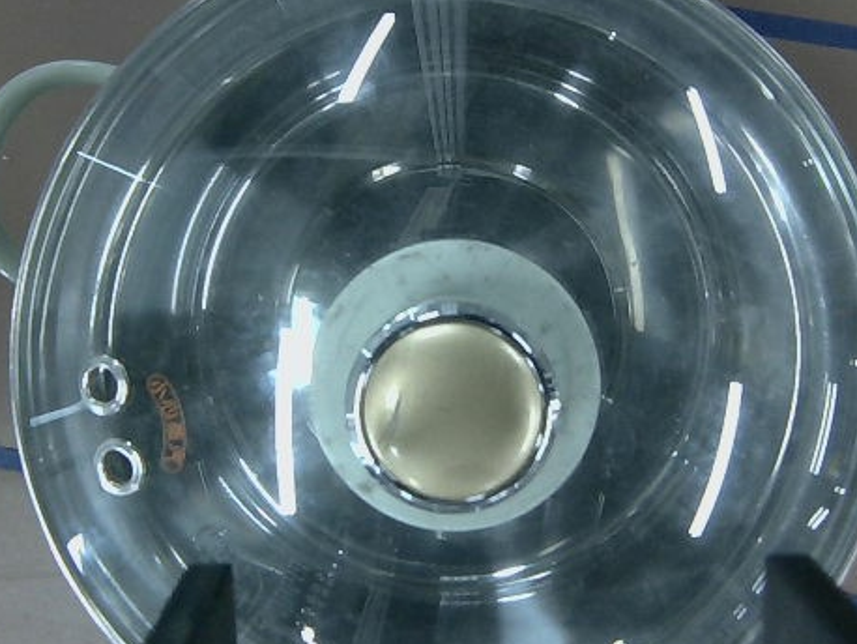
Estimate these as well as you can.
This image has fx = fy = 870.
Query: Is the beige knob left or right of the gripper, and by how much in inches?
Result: Left by 0.3 in.
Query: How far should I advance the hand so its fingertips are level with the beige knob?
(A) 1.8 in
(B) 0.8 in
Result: B
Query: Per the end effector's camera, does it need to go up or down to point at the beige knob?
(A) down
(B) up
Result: B
